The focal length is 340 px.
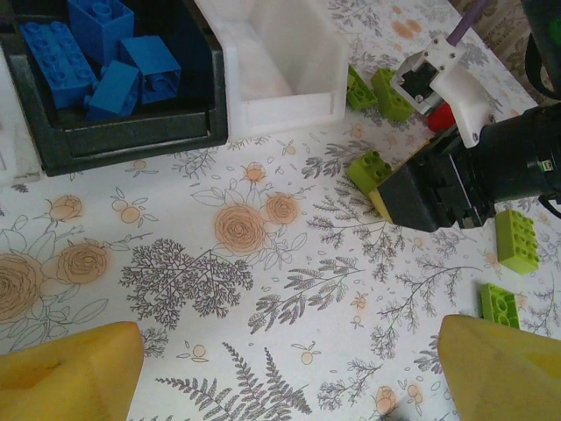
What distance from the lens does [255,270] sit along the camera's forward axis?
24.9 centimetres

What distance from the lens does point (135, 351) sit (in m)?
0.091

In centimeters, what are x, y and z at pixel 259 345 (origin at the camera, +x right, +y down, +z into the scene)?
(-1.6, 8.9, 22.6)

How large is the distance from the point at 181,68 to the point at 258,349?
219 mm

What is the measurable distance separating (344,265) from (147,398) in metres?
0.167

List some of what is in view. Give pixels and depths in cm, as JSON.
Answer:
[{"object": "empty white bin", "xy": [280, 105], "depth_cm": 27.6}]

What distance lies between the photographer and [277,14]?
1.052ft

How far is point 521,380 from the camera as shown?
0.062m

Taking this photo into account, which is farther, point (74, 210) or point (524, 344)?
point (74, 210)

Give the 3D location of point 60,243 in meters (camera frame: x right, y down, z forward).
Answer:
(-0.139, 0.020, 0.210)

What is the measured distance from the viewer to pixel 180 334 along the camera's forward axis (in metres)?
0.211

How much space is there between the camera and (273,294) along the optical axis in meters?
0.246

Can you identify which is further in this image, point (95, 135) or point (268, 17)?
point (268, 17)

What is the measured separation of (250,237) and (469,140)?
0.556 ft

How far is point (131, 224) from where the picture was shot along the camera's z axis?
0.761ft

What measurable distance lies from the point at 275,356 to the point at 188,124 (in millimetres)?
170

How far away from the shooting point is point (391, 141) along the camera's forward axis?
38.0 centimetres

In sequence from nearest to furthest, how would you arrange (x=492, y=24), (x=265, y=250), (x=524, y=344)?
(x=524, y=344)
(x=265, y=250)
(x=492, y=24)
